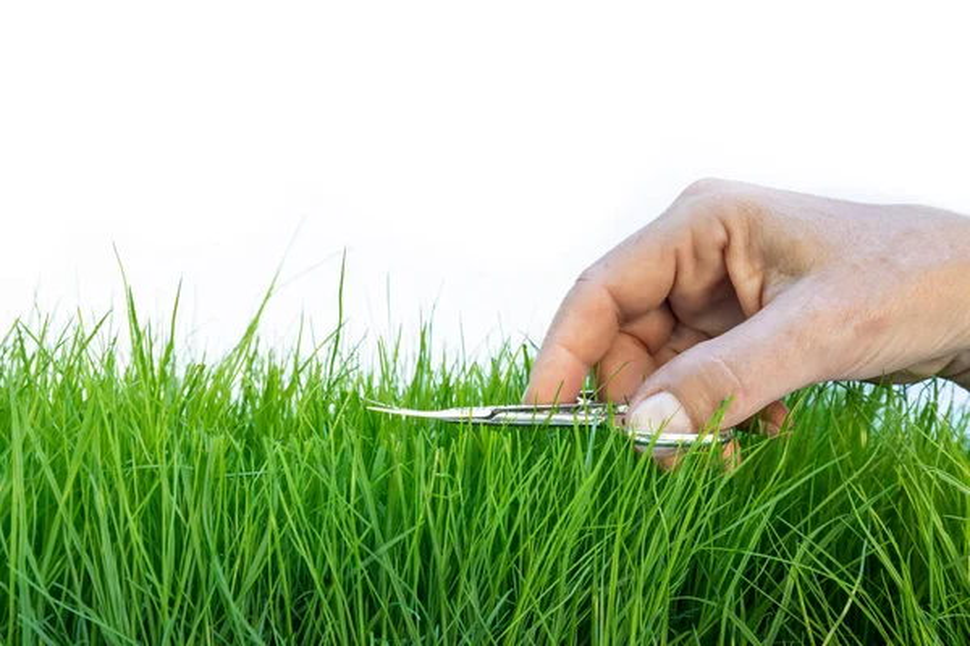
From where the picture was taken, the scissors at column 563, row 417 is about 15.1 in away.
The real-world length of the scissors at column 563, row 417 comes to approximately 3.6 in.
